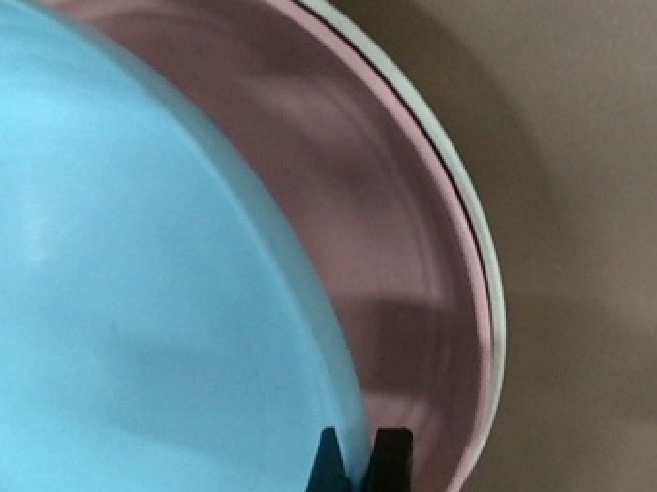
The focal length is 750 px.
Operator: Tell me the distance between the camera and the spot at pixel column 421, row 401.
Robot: 204 mm
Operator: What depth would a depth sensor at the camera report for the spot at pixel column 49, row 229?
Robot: 191 mm
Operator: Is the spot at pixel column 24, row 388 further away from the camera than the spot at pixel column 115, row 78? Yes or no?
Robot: Yes
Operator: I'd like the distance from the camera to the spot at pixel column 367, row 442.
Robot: 145 mm
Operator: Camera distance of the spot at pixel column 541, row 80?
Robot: 180 mm
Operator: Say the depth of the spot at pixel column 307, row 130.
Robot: 198 mm
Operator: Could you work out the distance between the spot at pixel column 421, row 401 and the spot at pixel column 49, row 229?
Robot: 104 mm
